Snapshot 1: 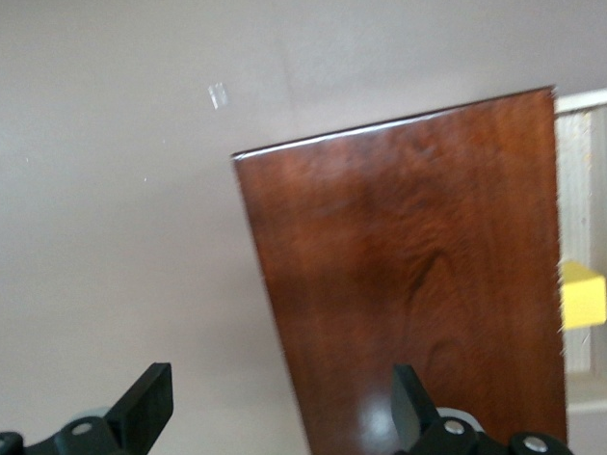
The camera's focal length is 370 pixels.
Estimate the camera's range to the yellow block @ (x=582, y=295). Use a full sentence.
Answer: The distance from the camera to the yellow block @ (x=582, y=295) is 0.357 m.
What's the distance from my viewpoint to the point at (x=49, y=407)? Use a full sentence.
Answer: The point at (x=49, y=407) has a depth from the camera of 0.682 m.
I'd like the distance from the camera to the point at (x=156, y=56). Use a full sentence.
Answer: In camera coordinates, the point at (x=156, y=56) has a depth of 0.498 m.
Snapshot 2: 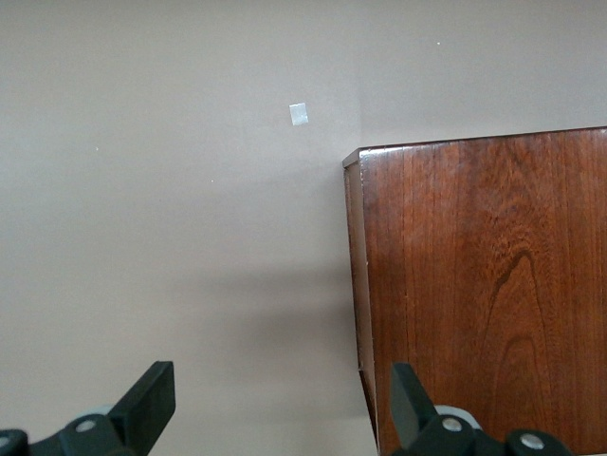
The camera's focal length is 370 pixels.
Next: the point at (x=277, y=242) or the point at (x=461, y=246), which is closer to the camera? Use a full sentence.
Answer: Of the point at (x=277, y=242) and the point at (x=461, y=246), the one in front from the camera's view is the point at (x=461, y=246).
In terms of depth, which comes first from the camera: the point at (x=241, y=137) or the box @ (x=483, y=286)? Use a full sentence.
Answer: Between the point at (x=241, y=137) and the box @ (x=483, y=286), the one that comes first in depth is the box @ (x=483, y=286).
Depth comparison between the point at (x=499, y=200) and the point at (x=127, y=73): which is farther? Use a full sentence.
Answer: When the point at (x=499, y=200) and the point at (x=127, y=73) are compared by camera distance, the farther is the point at (x=127, y=73).
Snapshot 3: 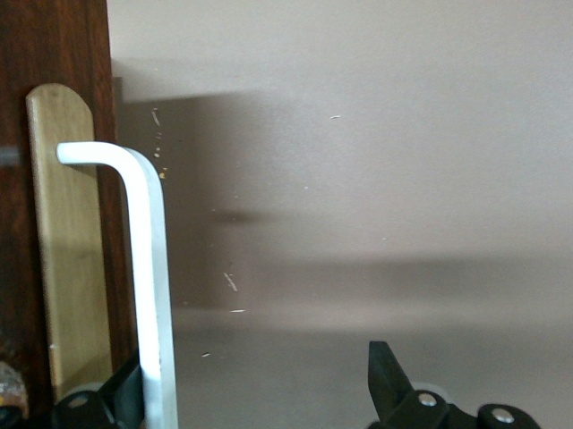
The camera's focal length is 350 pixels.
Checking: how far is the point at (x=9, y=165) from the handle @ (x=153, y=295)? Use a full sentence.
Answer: The estimated distance from the handle @ (x=153, y=295) to the point at (x=9, y=165) is 0.065 m.
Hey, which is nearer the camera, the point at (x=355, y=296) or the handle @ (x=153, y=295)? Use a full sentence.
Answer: Comparing the point at (x=355, y=296) with the handle @ (x=153, y=295), the nearer to the camera is the handle @ (x=153, y=295).
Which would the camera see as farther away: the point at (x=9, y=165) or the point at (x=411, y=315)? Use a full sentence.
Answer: Given the point at (x=9, y=165) and the point at (x=411, y=315), the farther one from the lens is the point at (x=411, y=315).
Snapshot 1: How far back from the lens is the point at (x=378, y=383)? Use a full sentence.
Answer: Looking through the camera, the point at (x=378, y=383) is about 0.358 m away.
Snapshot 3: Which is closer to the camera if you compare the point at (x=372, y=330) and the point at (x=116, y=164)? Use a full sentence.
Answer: Of the two, the point at (x=372, y=330) and the point at (x=116, y=164), the one nearest the camera is the point at (x=116, y=164).
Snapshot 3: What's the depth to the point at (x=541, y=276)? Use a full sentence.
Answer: The picture puts the point at (x=541, y=276) at a depth of 0.243 m.
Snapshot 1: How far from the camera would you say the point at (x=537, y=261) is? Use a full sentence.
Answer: The distance from the camera to the point at (x=537, y=261) is 0.311 m.
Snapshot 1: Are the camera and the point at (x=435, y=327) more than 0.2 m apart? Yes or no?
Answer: yes
